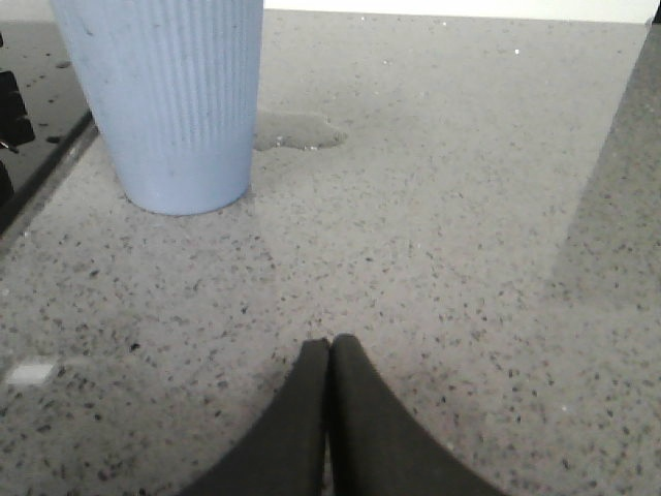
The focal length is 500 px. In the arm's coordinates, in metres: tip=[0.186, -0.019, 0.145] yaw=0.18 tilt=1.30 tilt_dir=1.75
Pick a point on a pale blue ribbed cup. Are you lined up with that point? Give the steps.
Pale blue ribbed cup: at (166, 67)
Where the gripper would land if lowered straight down: (337, 446)
Offset right in the picture: about -0.055 m
Offset up in the picture: about 0.094 m
Picture right, in the arm's axes = (cos(yaw), sin(yaw)) = (cos(0.18), sin(0.18)) = (0.984, 0.179)
Picture up, in the arm's axes = (-sin(yaw), cos(yaw)) = (-0.179, 0.984)
Move = offset right * picture right + offset up * picture up = -0.055 * (0.984, 0.179) + 0.094 * (-0.179, 0.984) = (-0.071, 0.083) m
New position = tip + move = (0.186, -0.019) + (-0.071, 0.083) = (0.115, 0.064) m
Distance to move = sqrt((-0.071)^2 + 0.083^2) = 0.109 m
Lined up (within 0.02 m)? 0.109 >= 0.02, so no
